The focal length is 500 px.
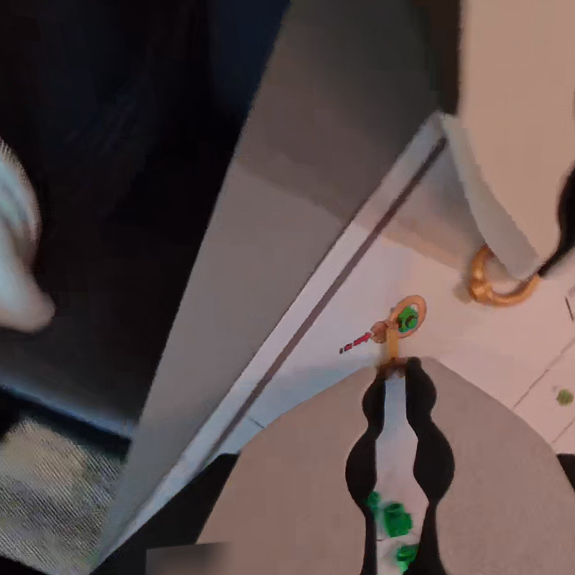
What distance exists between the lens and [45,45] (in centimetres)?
23.6

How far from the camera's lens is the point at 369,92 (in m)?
0.140

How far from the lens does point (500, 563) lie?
0.061 meters

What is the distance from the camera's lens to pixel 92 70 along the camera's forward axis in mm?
249

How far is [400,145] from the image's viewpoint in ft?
0.455

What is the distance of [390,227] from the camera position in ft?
0.458

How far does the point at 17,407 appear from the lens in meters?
0.430

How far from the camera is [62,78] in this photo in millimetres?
244

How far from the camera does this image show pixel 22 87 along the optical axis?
237 mm

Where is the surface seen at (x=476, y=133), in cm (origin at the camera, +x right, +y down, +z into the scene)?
(3.6, -2.7, 9.4)
